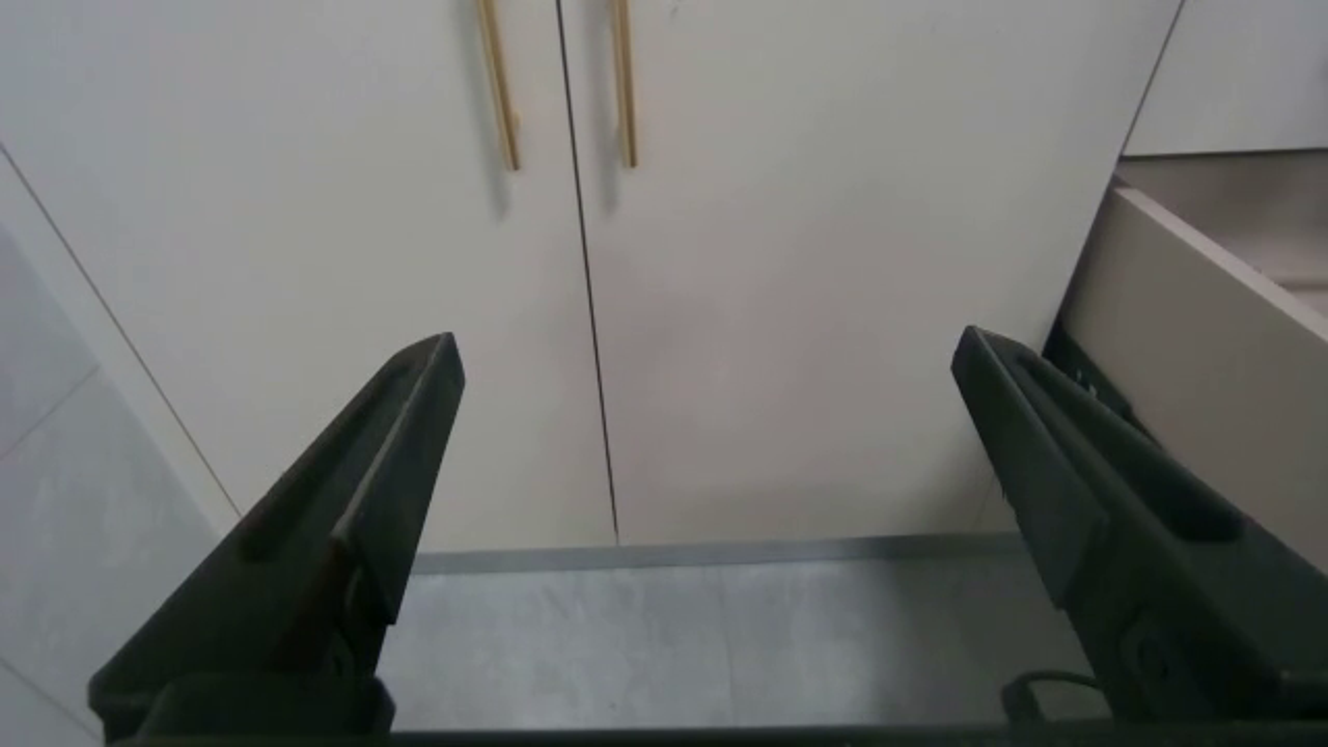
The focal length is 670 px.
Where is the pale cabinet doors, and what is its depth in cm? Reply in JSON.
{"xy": [833, 270], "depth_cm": 54.2}
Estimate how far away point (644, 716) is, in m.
0.707
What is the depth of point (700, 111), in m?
0.455
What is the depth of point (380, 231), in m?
0.496
